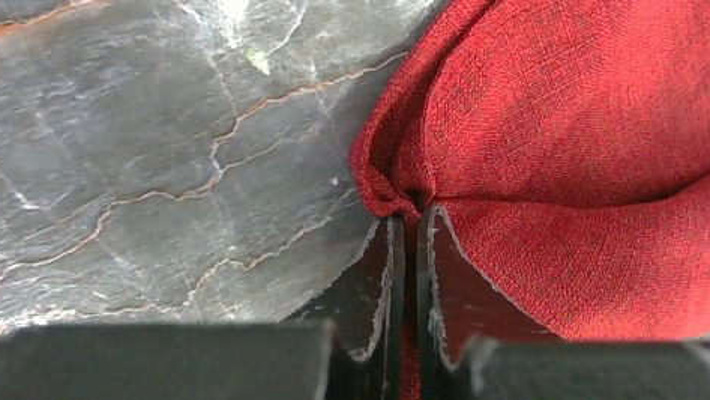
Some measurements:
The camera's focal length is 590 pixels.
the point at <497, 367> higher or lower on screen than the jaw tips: lower
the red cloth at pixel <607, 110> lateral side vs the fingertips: right
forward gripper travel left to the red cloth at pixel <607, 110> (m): 0.045
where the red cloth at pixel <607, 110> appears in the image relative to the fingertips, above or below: above
